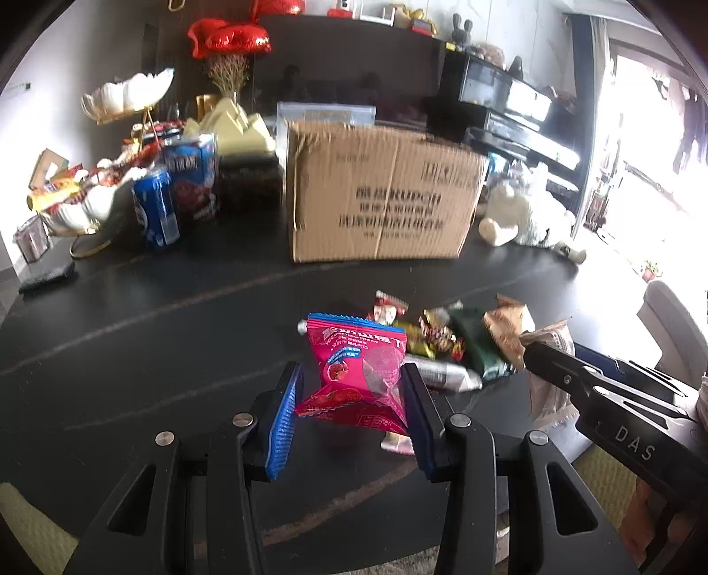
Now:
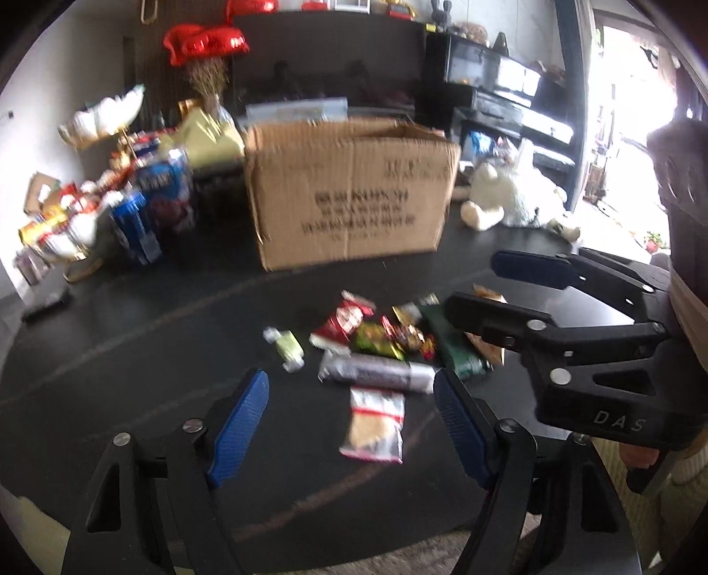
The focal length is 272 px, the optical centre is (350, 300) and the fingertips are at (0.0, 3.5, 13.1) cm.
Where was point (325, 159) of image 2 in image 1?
[371, 152]
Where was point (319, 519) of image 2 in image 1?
[353, 518]
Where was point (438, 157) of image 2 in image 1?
[470, 166]
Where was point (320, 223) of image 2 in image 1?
[356, 217]
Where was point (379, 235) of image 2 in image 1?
[409, 237]
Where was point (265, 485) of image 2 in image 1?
[299, 483]
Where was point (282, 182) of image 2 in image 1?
[327, 169]
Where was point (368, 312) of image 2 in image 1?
[401, 312]
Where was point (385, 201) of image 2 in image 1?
[419, 203]
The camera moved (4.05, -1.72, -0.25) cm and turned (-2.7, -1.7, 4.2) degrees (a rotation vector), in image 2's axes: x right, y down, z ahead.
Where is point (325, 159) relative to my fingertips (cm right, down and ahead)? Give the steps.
In image 1: (371, 152)
Lens distortion: too large to triangulate
Depth by eye: about 23.3 cm
Right of the camera: about -2.4 cm
Down from the camera: about -13.4 cm
Offset = (right, down, depth) - fingertips = (-2.4, -13.4, 23.3) - (0.0, 3.5, 13.1) = (-2.4, -16.9, 10.2) cm
If I closed now, would that point be between the fingertips? no
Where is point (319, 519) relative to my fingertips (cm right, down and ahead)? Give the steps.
In image 1: (353, 518)
Lens distortion: too large to triangulate
Depth by eye: about 14.1 cm
Right of the camera: about -2.1 cm
Down from the camera: about 15.0 cm
Offset = (right, down, depth) - fingertips = (-2.1, 15.0, 14.1) - (0.0, 3.5, 13.1) = (-2.1, 11.5, 1.0) cm
If I closed now, would that point be between the fingertips? no
